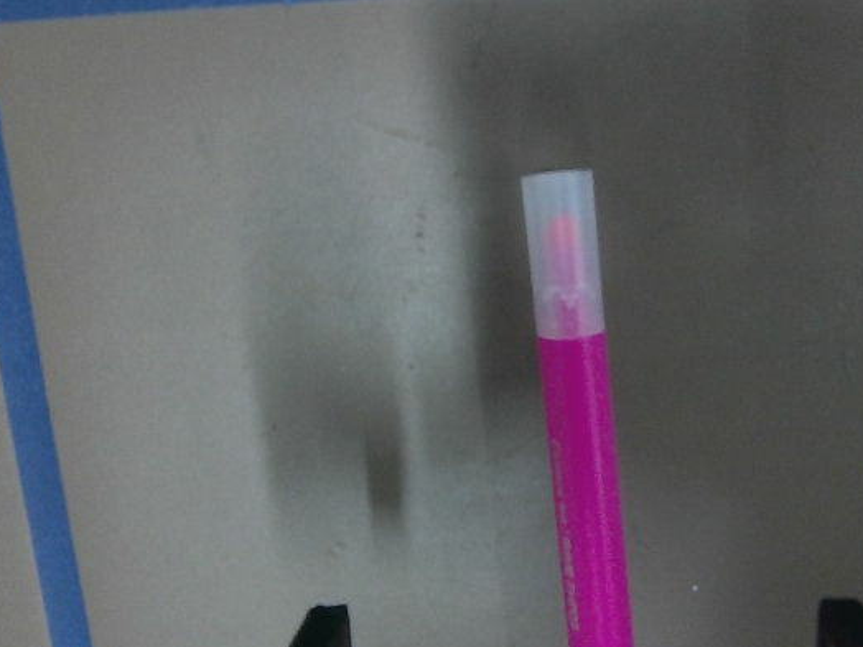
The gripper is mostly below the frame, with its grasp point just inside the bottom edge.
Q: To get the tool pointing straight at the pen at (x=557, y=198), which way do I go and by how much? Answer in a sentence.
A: Move the gripper 4 millimeters left and 88 millimeters up.
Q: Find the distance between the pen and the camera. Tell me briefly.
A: About 164 millimeters from the camera.
